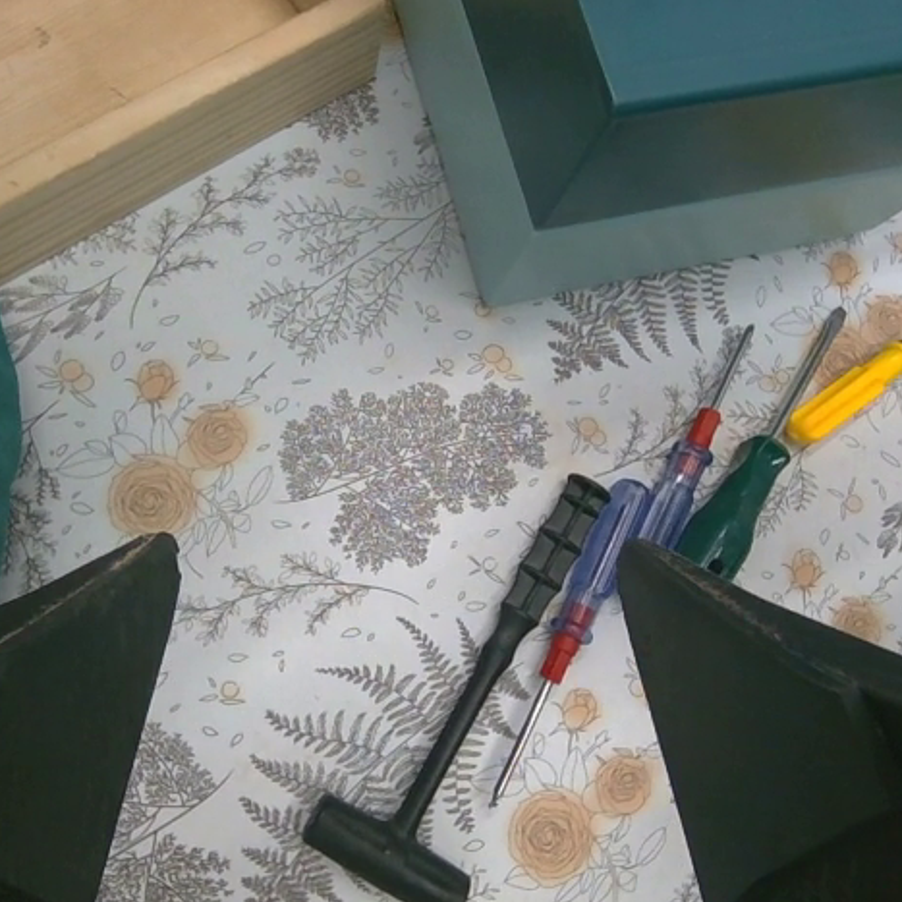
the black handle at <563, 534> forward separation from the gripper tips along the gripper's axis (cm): 12.0
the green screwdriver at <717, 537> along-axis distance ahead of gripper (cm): 11.7
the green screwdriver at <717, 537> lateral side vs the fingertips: right
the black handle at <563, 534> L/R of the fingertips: right
